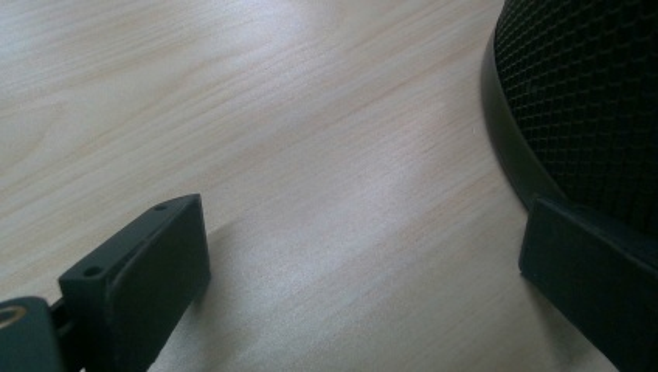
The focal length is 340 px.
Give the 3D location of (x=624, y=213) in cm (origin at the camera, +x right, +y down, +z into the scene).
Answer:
(6.4, 0.6, 7.2)

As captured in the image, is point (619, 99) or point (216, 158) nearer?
point (619, 99)

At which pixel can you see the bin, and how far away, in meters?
[582, 99], 0.086 meters

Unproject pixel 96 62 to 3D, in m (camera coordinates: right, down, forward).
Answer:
(-0.096, -0.051, 0.139)

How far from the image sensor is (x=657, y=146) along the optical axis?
69mm

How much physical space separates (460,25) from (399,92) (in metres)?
0.051

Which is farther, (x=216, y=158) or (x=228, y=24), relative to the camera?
(x=228, y=24)

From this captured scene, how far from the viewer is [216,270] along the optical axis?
0.339 feet

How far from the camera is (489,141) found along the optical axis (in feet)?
0.409

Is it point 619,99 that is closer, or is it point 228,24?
point 619,99

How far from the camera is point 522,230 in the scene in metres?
0.110

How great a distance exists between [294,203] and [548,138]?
8.1 centimetres

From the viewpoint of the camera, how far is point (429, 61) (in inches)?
5.58

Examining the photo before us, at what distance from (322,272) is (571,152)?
77 millimetres

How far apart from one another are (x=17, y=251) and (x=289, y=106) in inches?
3.96

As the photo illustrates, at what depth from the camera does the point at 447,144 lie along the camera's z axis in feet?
0.406

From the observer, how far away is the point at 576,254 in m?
0.071

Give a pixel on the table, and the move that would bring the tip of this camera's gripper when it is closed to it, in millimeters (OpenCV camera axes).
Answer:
(311, 140), offset (-17, -23, 11)

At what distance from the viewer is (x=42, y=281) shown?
101mm
